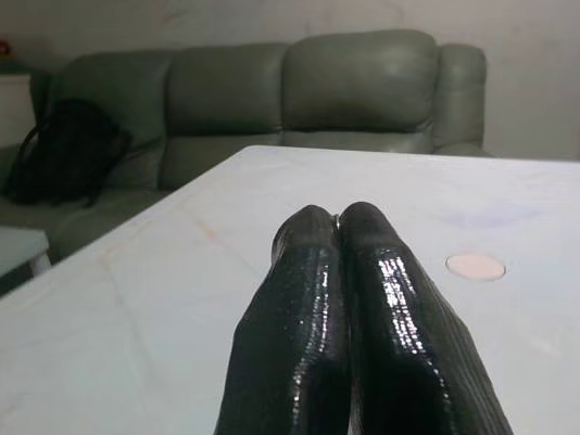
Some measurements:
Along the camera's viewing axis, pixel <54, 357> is 30.2 cm out.
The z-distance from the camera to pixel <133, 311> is 34.8 cm.
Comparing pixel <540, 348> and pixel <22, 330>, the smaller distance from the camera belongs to pixel <540, 348>.
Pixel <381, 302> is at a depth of 6.5 cm.
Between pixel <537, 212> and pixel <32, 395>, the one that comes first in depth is pixel <32, 395>.
